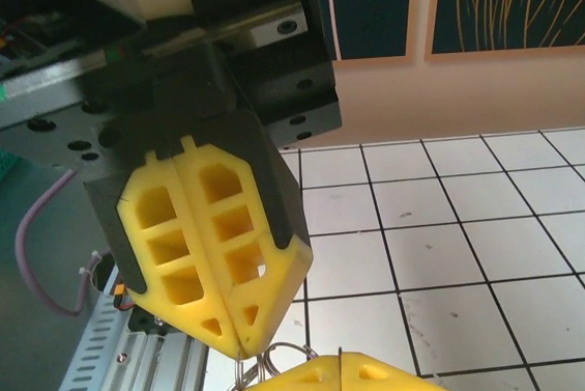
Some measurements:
The distance between the camera and the white tile at (431, 255) comes out to 483 millimetres.
The white tile at (431, 255) measures 92 millimetres across.
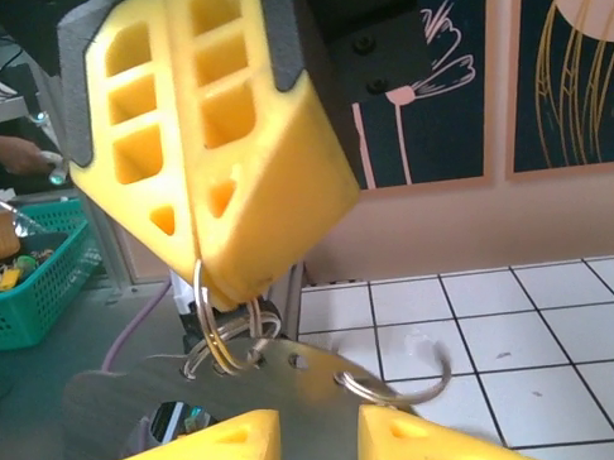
The distance between the camera and the white tile at (542, 407) comes out to 479 millimetres.
